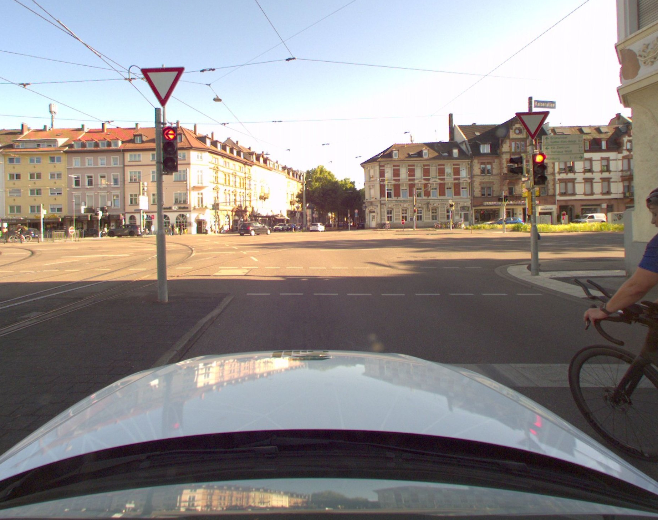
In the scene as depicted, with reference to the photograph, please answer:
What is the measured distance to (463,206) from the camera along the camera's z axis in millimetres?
59377

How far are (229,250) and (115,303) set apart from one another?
10976mm

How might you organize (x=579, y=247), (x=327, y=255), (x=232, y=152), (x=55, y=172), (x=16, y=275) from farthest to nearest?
(x=232, y=152), (x=55, y=172), (x=579, y=247), (x=327, y=255), (x=16, y=275)

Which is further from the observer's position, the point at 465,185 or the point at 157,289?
the point at 465,185

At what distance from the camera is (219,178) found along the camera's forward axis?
60.6 meters

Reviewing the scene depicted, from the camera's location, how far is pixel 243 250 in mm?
16759

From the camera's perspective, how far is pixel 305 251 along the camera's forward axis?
1591 cm

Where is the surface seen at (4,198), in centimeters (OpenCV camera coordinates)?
(-5469, -1001, 5257)

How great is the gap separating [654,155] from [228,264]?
10868 mm

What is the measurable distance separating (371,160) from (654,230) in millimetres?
58928

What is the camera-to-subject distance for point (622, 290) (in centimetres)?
226

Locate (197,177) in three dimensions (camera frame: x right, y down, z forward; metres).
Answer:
(-22.29, -13.61, 55.28)

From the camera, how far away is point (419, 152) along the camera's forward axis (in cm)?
5903

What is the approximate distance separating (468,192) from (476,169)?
12.7ft

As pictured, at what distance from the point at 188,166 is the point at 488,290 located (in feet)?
185

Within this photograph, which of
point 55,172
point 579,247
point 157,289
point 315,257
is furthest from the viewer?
point 55,172

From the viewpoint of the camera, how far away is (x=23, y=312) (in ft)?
17.6

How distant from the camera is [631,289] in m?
2.24

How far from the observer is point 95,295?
6645mm

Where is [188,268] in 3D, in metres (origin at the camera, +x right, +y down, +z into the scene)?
(-4.32, 0.27, 10.34)

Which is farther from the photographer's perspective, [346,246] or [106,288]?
[346,246]

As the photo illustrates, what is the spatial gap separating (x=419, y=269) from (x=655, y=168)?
5.47m

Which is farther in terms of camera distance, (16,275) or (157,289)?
(16,275)
